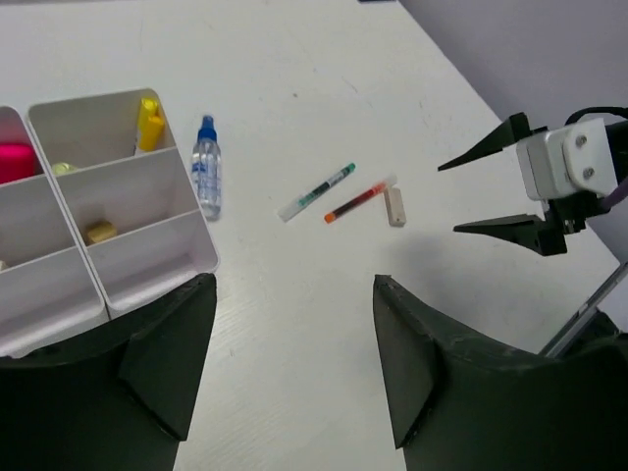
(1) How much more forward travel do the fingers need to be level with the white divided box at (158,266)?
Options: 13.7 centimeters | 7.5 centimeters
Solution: 13.7 centimeters
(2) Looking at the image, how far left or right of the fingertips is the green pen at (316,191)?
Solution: Right: 1.6 centimeters
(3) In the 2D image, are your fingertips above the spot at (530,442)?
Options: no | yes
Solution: yes
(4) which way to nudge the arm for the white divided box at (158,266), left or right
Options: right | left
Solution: left
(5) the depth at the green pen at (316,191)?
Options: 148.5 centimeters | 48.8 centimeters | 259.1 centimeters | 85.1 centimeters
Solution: 48.8 centimeters
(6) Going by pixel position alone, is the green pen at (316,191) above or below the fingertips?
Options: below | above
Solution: above
